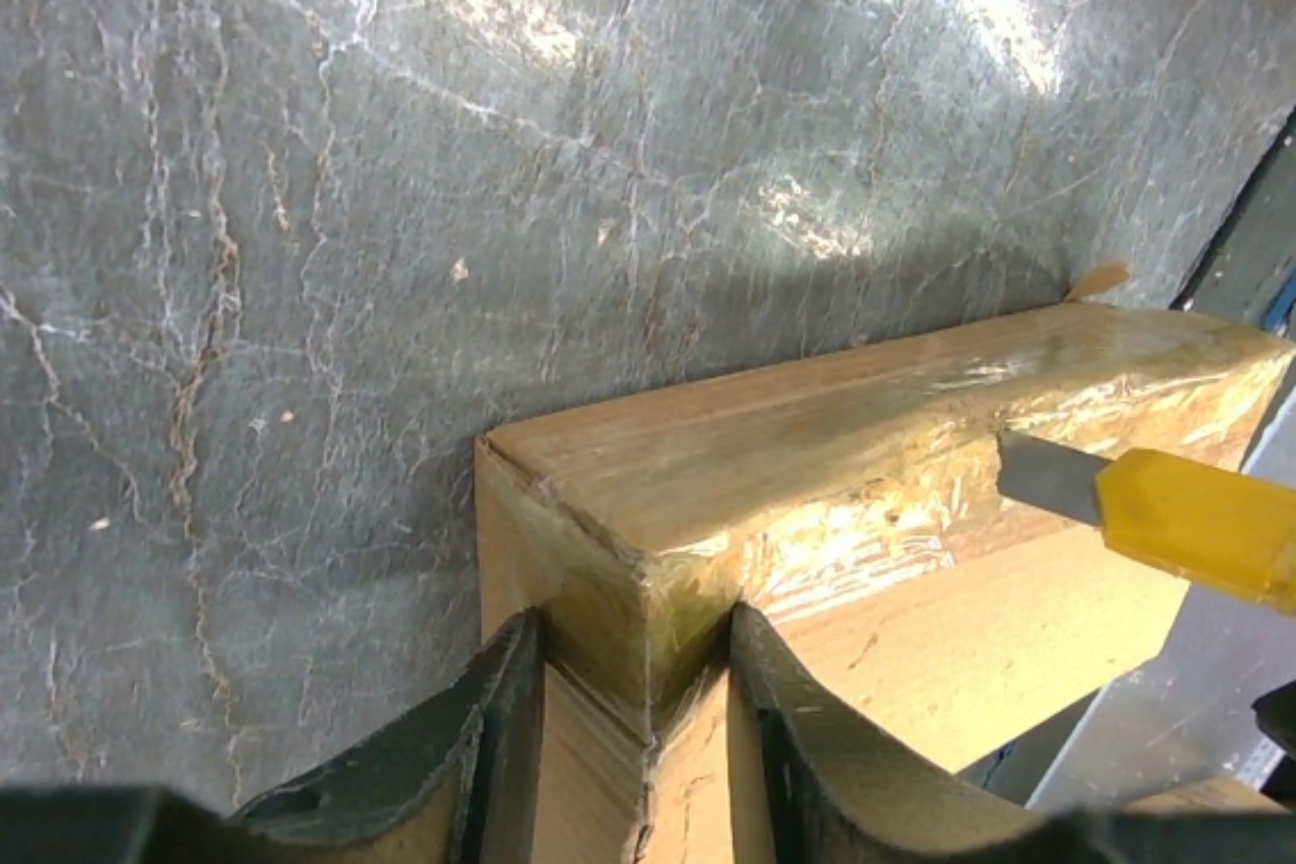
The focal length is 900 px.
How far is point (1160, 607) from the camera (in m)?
0.24
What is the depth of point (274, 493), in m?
0.14
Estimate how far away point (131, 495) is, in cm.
12.5
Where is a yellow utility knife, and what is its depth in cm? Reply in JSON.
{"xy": [1260, 541], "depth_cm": 12.7}
